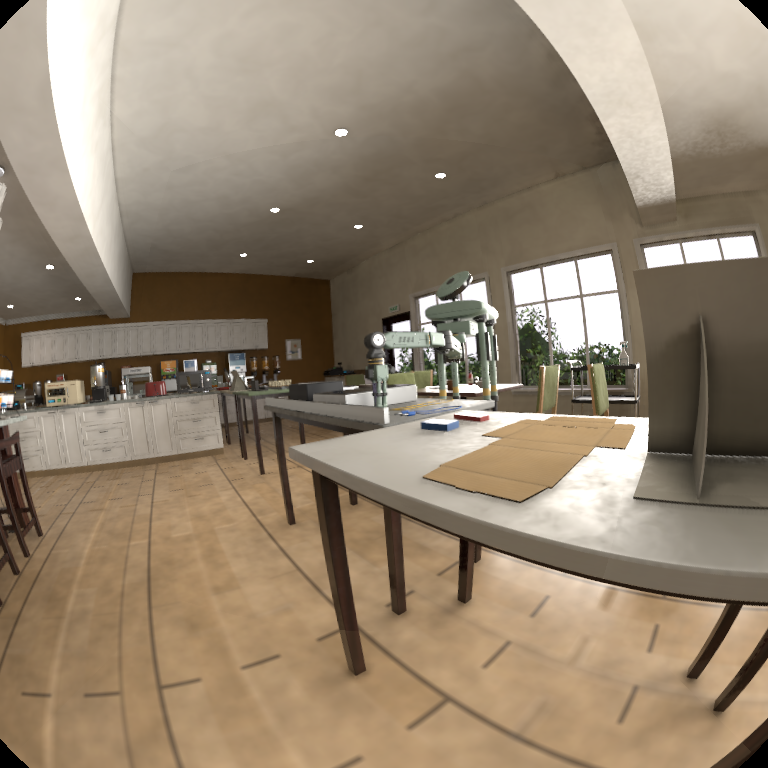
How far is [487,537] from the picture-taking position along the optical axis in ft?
0.946

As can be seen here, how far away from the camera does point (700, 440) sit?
24.3cm

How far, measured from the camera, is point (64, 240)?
1778 millimetres

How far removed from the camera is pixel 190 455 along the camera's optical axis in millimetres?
3541

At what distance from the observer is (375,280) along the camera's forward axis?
6.880 m

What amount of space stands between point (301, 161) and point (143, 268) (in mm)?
4718

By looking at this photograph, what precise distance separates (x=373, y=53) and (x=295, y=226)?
3.668 m

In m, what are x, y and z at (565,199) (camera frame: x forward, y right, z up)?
(3.392, 2.555, 2.597)

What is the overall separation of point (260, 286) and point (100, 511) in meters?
6.567

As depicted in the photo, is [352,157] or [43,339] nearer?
[352,157]

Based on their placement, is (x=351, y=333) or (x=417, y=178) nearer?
(x=417, y=178)

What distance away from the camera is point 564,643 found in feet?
2.274

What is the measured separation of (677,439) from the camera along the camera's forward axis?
12.97 inches

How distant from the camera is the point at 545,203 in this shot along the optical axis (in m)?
3.646

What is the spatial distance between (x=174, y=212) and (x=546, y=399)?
17.595 feet

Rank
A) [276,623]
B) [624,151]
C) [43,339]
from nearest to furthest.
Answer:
1. [276,623]
2. [624,151]
3. [43,339]

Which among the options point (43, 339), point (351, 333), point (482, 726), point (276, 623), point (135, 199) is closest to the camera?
point (482, 726)

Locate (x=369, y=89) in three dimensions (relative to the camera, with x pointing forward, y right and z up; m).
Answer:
(2.028, -0.135, 2.746)

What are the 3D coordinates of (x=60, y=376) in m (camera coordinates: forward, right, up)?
(3.954, -6.531, 0.151)

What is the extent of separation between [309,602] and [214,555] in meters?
0.714

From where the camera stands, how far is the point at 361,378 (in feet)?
19.497

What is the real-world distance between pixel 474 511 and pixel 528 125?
398.1 cm

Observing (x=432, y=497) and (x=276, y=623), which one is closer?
(x=432, y=497)
